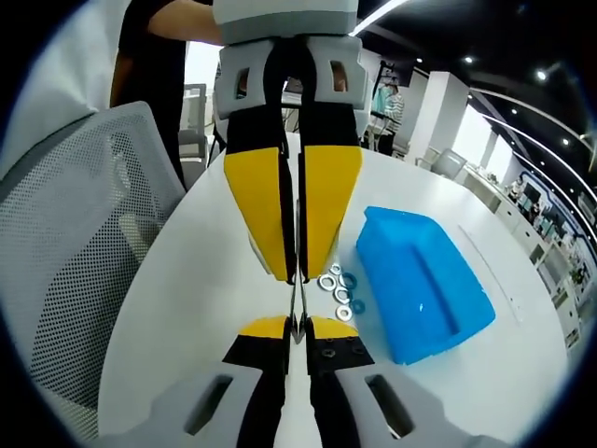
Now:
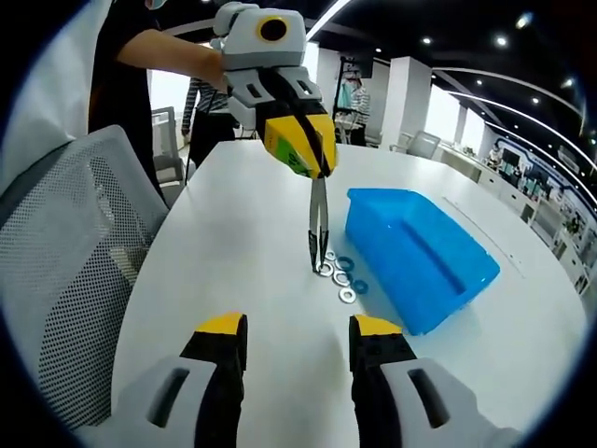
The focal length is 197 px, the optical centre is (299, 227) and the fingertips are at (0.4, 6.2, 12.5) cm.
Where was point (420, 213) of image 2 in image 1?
[432, 242]
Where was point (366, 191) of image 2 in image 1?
[383, 211]
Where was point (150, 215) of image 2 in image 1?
[166, 194]
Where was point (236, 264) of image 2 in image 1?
[243, 262]
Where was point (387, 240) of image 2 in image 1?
[394, 265]
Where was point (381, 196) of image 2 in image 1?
[398, 219]
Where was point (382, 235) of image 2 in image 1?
[390, 259]
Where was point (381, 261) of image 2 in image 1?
[383, 285]
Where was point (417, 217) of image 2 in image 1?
[428, 245]
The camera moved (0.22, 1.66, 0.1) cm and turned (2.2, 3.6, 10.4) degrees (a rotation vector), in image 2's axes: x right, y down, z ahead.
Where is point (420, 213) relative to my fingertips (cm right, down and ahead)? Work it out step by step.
Match in image 1: (432, 242)
Lens distortion: large, but it has little effect on this depth
Without the rotation = (432, 242) rotated by (-2.2, -3.6, -10.4) degrees = (416, 227)
Parallax in y = 227 - 213 = 14 px
Pixels from centre = 227 - 227 = 0 px
Depth = (focal length × move down - pixels from centre × move ahead) / parallax = (197 × 1.66 - 0 × 0.1) / 14 = (327.02 - 0) / 14 = 327.02 / 14 = 23.4 cm
Right of the camera ≈ 16.5 cm
Down from the camera ≈ -2.0 cm
From the fingertips = (right, down, depth) - fingertips = (16.5, -2.0, 23.4) - (0.4, 6.2, 12.5) = (16.1, -8.2, 10.9) cm
Between the fingers? no
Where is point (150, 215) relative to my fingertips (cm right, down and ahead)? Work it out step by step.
Match in image 1: (166, 194)
Lens distortion: too large to triangulate
Estimated depth ≈ 21.9 cm
Right of the camera ≈ -21.0 cm
Down from the camera ≈ -1.8 cm
From the fingertips = (right, down, depth) - fingertips = (-21.0, -1.8, 21.9) - (0.4, 6.2, 12.5) = (-21.4, -8.0, 9.4) cm
Between the fingers? no
